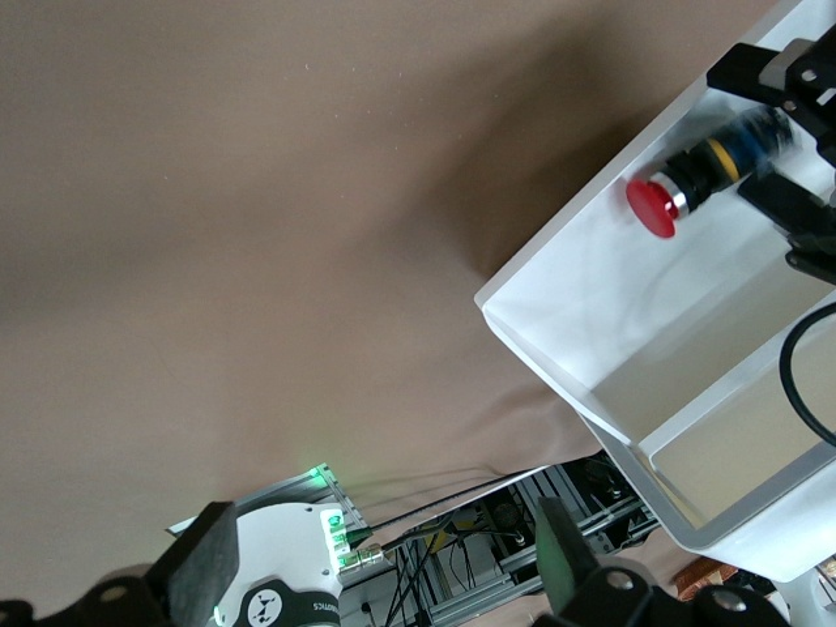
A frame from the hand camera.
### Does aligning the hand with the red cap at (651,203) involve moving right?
Yep.

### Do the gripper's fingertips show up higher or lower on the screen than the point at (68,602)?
Higher.

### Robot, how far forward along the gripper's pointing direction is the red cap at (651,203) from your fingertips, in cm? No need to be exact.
14

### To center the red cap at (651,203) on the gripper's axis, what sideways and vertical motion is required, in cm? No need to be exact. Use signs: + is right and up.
(14, 12)

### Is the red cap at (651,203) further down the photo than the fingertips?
Nope.

